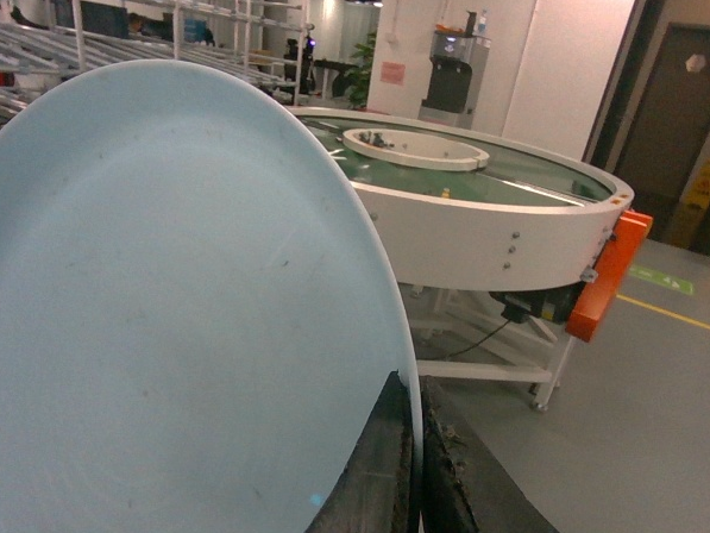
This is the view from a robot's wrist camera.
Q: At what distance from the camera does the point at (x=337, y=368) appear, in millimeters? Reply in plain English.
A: Measured from the camera, the point at (x=337, y=368) is 109 millimeters away.
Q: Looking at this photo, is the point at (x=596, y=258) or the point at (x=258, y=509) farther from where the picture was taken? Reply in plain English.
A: In this photo, of the point at (x=596, y=258) and the point at (x=258, y=509), the more distant one is the point at (x=596, y=258).
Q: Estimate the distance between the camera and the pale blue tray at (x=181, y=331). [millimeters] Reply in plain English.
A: The distance between the lens and the pale blue tray at (x=181, y=331) is 133 millimeters.
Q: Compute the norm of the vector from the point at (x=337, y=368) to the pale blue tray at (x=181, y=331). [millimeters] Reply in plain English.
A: From the point at (x=337, y=368) to the pale blue tray at (x=181, y=331) it is 50 millimeters.
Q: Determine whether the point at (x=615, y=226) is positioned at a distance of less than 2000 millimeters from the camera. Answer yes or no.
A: Yes.
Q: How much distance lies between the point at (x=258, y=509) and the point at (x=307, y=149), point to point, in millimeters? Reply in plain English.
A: Between the point at (x=258, y=509) and the point at (x=307, y=149), the distance is 88 millimeters.
